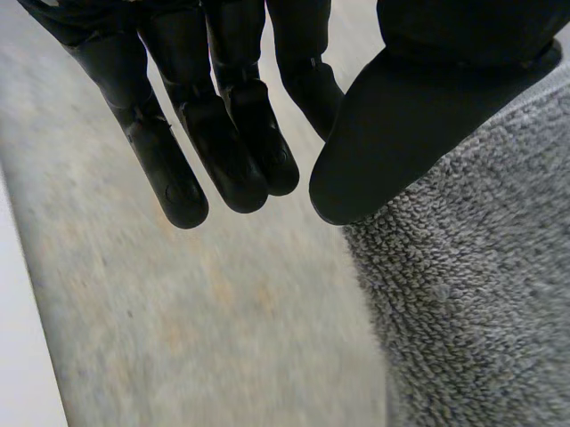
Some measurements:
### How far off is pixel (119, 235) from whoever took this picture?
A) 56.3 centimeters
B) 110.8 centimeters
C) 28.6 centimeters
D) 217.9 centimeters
A

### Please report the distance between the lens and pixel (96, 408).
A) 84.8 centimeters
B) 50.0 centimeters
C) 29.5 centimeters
B

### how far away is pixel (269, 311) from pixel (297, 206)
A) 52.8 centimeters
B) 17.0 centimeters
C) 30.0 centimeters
B

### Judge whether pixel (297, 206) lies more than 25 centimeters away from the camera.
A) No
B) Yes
B

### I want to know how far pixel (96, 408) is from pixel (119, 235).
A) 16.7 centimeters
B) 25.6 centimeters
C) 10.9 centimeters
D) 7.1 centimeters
B

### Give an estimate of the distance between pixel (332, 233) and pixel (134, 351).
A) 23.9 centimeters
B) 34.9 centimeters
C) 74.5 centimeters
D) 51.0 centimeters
B

